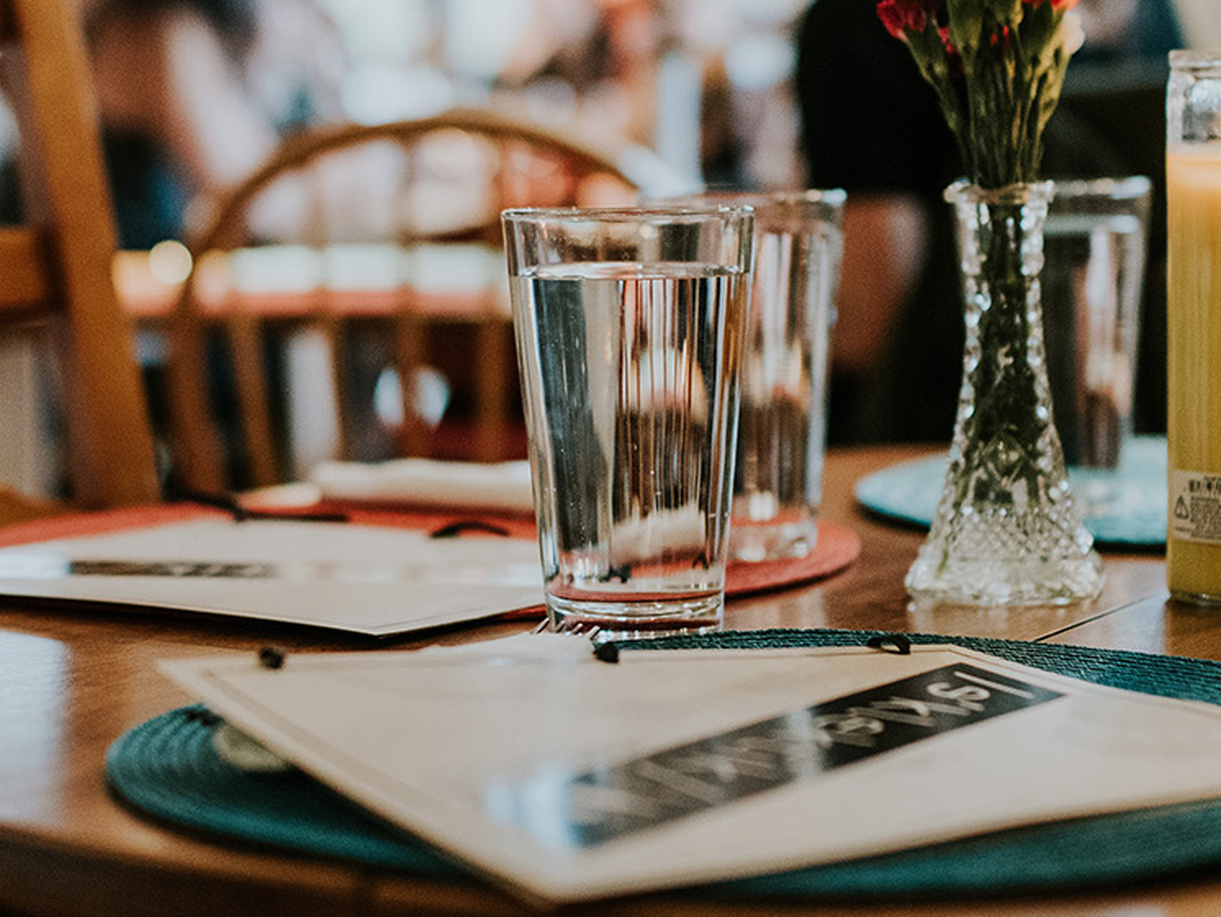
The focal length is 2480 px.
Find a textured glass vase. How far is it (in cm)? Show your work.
Position in the image: (1004, 429)
Edges: (1000, 190), (1007, 601)
Size in pixels = sqrt((1007 - 1000)^2 + (601 - 190)^2) = 411 px
True size: about 15.5 cm
Depth = focal length * true size / size in pixels = 2480 * 15.5 / 411 = 93.5 cm
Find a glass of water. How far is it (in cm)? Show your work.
Position in the image: (630, 406)
Edges: (627, 208), (634, 631)
Size in pixels = sqrt((634 - 627)^2 + (631 - 208)^2) = 423 px
True size: about 13.8 cm
Depth = focal length * true size / size in pixels = 2480 * 13.8 / 423 = 80.9 cm
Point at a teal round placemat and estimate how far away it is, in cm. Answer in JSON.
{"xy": [987, 860], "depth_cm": 58.7}
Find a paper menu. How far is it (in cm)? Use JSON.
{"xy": [247, 570], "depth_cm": 98.6}
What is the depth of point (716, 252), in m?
0.81
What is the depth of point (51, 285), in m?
1.41
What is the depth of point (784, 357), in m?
1.04
